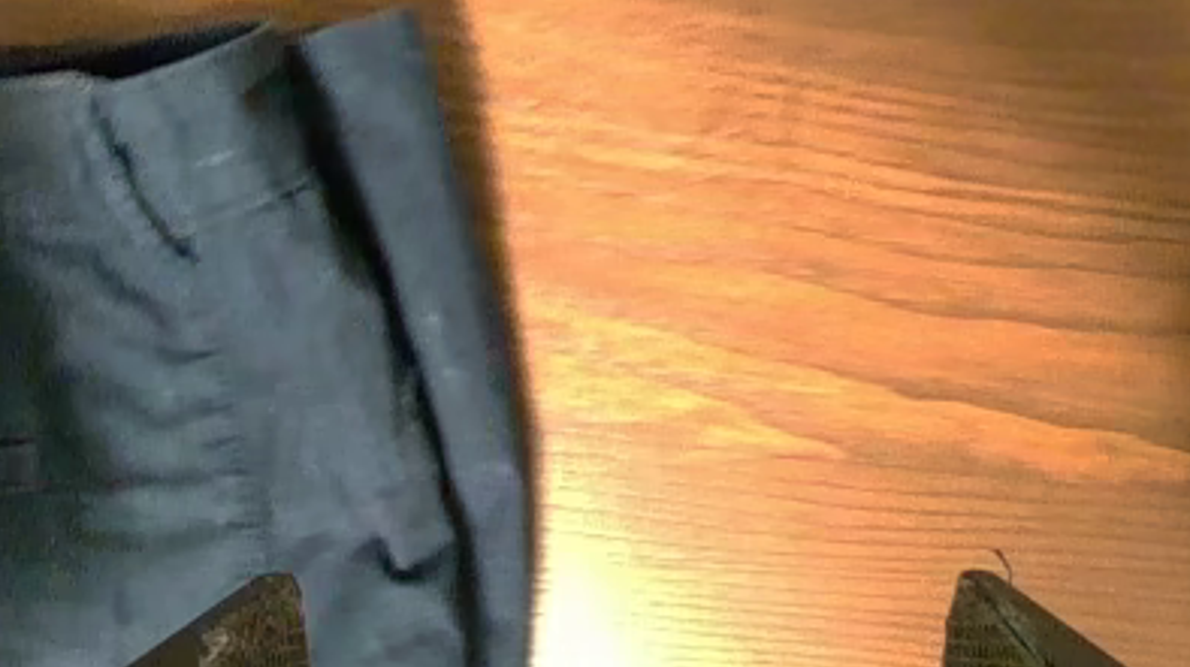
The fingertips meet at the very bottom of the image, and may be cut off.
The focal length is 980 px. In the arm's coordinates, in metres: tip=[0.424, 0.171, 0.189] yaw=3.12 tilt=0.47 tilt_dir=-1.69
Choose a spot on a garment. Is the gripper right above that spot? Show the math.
Garment: pixel (92, 375)
Where the gripper would land: (593, 438)
Error right in the picture ≈ -0.139 m
Error up in the picture ≈ 0.019 m
Picture right, in the arm's axes = (cos(yaw), sin(yaw)) = (cos(3.12), sin(3.12)) = (-1.000, 0.022)
Picture up, in the arm's axes = (-sin(yaw), cos(yaw)) = (-0.022, -1.000)
Move = error right · picture right + error up · picture up = -0.139 · (-1.000, 0.022) + 0.019 · (-0.022, -1.000) = (0.139, -0.022) m
Goal = tip + move = (0.424, 0.171) + (0.139, -0.022) = (0.563, 0.149) m
Length of the move = √(0.139² + (-0.022)²) = 0.141 m
Lined up (within 0.02 m)? 0.141 ≥ 0.02, so no
